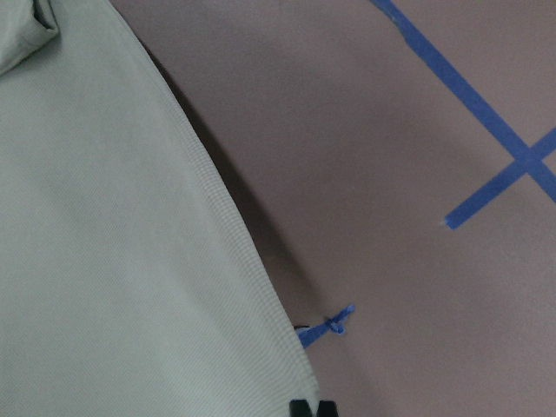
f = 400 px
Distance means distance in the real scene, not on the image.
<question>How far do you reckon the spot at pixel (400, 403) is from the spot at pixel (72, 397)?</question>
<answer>Around 230 millimeters</answer>
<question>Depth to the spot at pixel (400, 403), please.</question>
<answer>Around 275 millimeters</answer>
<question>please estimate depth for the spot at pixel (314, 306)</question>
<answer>Around 280 millimeters</answer>
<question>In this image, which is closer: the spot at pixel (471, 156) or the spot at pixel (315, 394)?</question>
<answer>The spot at pixel (315, 394)</answer>
